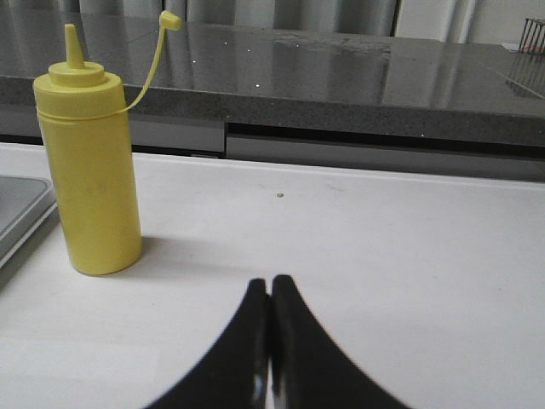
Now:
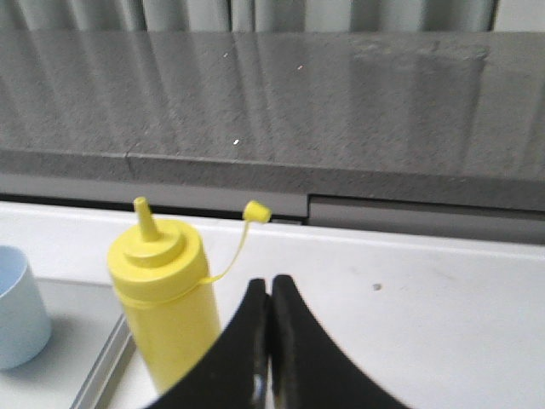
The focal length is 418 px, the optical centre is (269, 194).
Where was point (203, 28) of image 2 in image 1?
[137, 15]
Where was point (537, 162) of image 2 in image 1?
[411, 101]
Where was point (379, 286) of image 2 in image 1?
[281, 195]
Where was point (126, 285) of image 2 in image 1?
[49, 98]
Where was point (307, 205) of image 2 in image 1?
[224, 140]
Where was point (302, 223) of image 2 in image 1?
[219, 157]
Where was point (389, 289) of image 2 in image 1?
[289, 197]
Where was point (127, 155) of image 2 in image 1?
hidden
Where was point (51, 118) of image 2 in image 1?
out of view
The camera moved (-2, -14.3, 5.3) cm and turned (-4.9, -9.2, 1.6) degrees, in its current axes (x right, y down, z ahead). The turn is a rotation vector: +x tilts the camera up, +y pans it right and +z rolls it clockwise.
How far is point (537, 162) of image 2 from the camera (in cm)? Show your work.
Match in image 1: (411, 101)
Lens distortion: small
Corrected for the turn = (411, 101) rotated by (4.9, 9.2, -1.6) degrees = (492, 49)
Parallax in y = 49 - 162 = -113 px
Pixels from centre = 49 - 194 = -145 px
Depth = (focal length * move down - pixels from centre * move ahead) / parallax = (418 * (-14.3) - (-145) * 5.3) / (-113) = (-5977.4 - (-768.5)) / (-113) = -5208.9 / (-113) = 46.1 cm
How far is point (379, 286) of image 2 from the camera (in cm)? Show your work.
Match in image 1: (281, 195)
Lens distortion: small
Corrected for the turn = (281, 195) rotated by (4.9, 9.2, -1.6) degrees = (349, 158)
Parallax in y = 158 - 286 = -128 px
Pixels from centre = 158 - 194 = -36 px
Depth = (focal length * move down - pixels from centre * move ahead) / parallax = (418 * (-14.3) - (-36) * 5.3) / (-128) = (-5977.4 - (-190.8)) / (-128) = -5786.6 / (-128) = 45.2 cm
